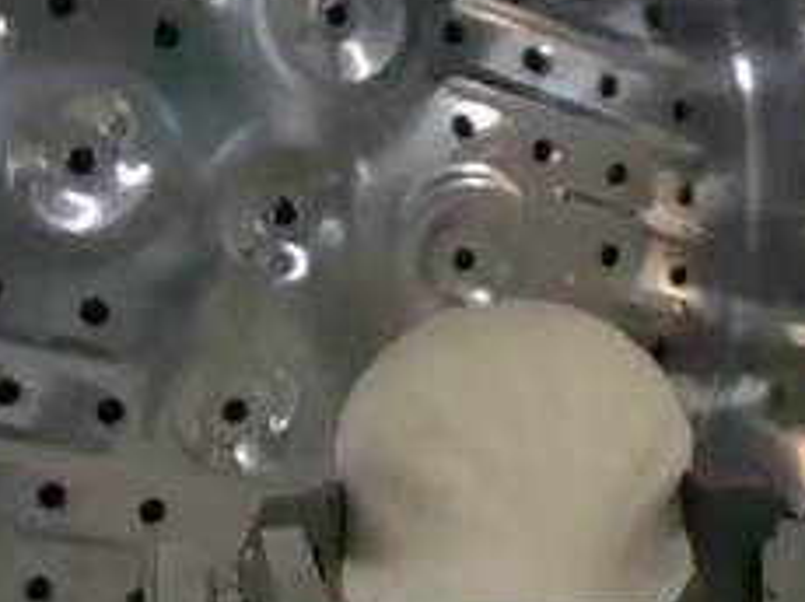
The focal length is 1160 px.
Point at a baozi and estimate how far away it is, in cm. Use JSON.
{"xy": [505, 456], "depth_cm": 22.0}
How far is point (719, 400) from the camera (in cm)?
33.3
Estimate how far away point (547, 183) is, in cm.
31.6
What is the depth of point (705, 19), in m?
0.325
